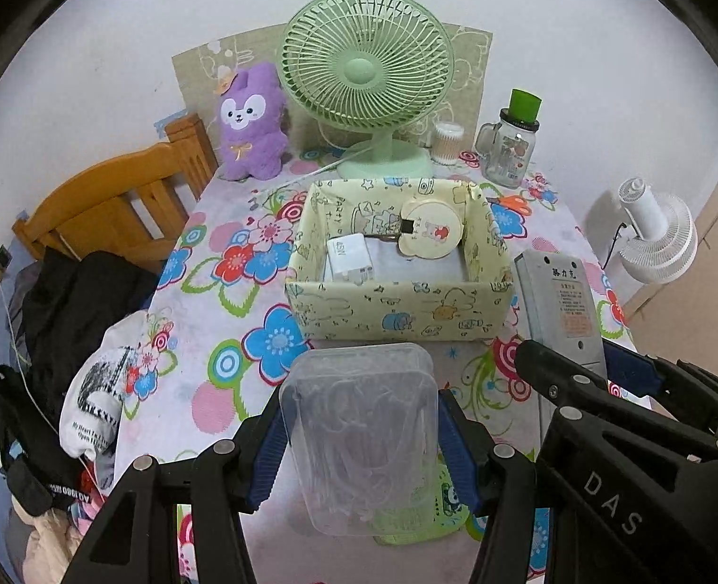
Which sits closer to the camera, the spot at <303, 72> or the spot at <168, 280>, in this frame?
The spot at <303, 72>
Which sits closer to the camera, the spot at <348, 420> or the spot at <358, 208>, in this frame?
The spot at <348, 420>
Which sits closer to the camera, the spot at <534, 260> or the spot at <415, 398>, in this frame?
The spot at <415, 398>
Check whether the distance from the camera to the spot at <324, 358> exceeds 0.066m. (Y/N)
Y
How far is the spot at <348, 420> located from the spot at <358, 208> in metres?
Approx. 0.274m
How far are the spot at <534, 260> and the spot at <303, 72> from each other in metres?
Approx. 0.335m
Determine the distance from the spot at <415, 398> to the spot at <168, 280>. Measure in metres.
Approx. 0.411m
